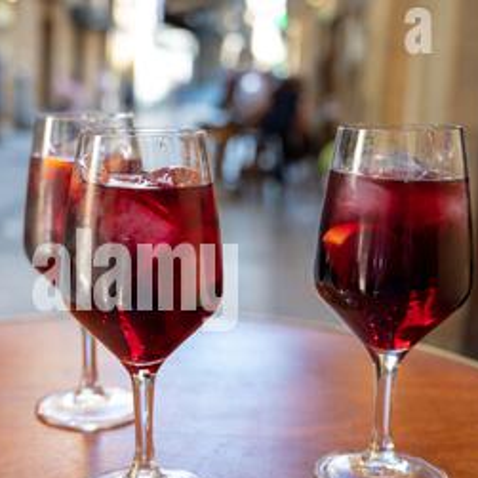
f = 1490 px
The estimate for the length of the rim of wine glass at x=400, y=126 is 67 millimetres.
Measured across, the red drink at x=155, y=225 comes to 75 millimetres.
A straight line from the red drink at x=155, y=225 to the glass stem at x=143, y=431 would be 115 millimetres long.
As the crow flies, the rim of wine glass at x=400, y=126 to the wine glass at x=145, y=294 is 170 millimetres.
